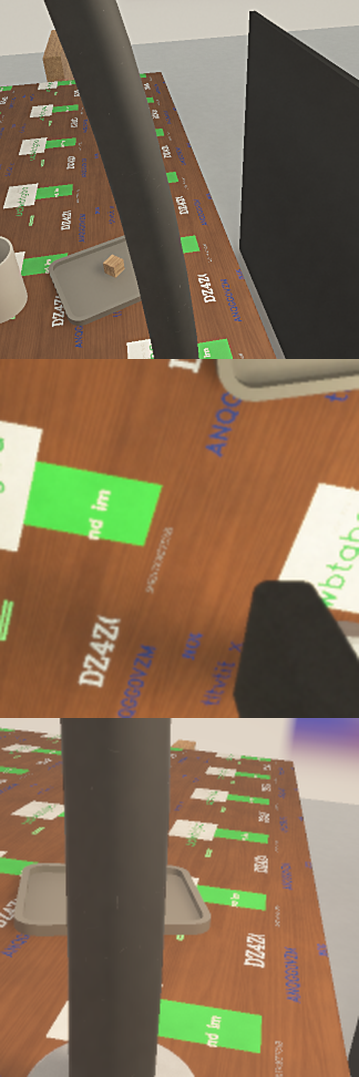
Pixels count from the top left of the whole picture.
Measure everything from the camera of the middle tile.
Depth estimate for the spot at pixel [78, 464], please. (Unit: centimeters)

Approximately 42.5 centimeters.

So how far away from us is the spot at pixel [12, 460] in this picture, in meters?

It's about 0.418 meters away.

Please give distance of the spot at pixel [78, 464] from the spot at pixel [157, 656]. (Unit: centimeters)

About 14.7 centimeters apart.

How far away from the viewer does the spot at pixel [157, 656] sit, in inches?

I'd say 19.7 inches.

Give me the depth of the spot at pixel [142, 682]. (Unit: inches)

It's about 20.0 inches away.

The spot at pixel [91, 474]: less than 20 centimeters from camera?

No

